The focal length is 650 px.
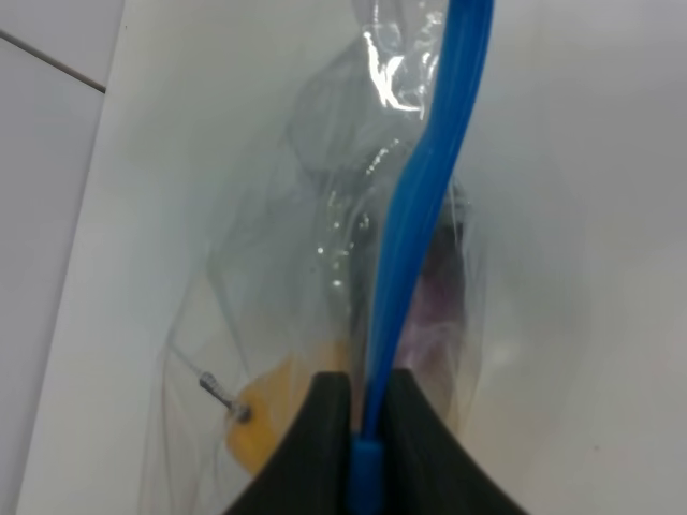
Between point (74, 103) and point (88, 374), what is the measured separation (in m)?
0.18

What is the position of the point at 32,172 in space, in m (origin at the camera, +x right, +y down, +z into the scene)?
(-0.198, -0.056, 0.411)

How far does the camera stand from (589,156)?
0.24m

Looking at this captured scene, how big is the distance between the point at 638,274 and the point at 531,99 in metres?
0.08

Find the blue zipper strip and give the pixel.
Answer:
(425, 192)

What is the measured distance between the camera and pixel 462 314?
253 mm

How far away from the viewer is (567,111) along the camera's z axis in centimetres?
25.1

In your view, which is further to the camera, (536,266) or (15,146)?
(15,146)

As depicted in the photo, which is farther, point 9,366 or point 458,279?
point 9,366

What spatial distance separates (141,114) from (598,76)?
263 mm

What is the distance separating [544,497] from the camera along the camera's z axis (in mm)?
227

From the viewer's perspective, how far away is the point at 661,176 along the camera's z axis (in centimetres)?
22.8

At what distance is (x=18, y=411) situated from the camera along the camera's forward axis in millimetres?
385

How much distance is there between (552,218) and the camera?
24.6cm

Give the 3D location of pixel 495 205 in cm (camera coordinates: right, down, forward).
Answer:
(5.8, -2.2, 25.9)

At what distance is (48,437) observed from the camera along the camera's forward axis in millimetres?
378

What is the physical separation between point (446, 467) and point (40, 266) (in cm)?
37.9
